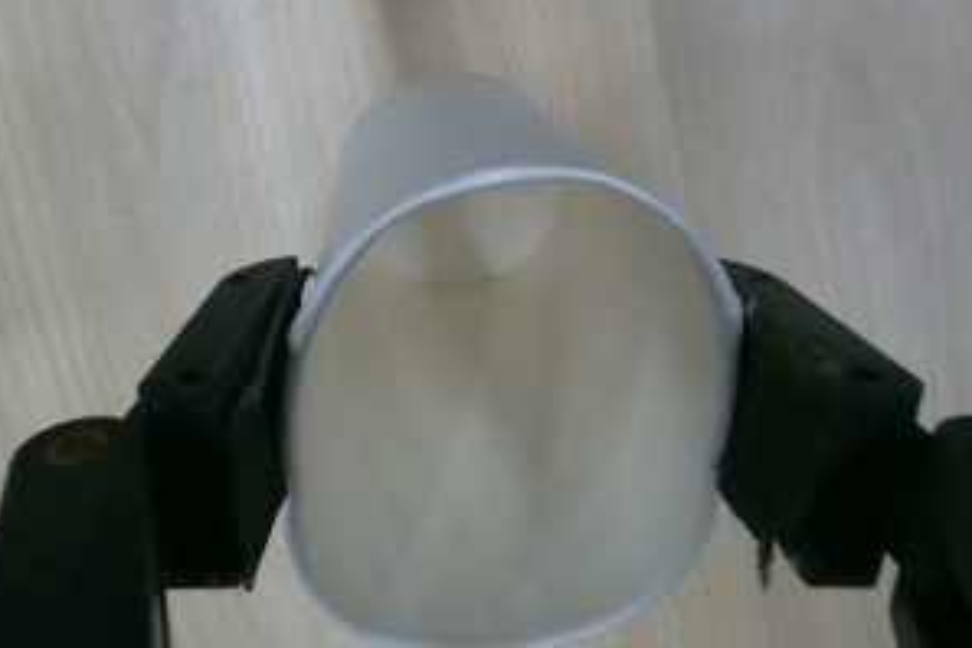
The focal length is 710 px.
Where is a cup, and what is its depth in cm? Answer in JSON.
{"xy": [508, 391], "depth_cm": 13.5}
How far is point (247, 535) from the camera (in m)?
0.071
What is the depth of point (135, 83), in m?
0.210
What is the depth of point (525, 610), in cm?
9.1
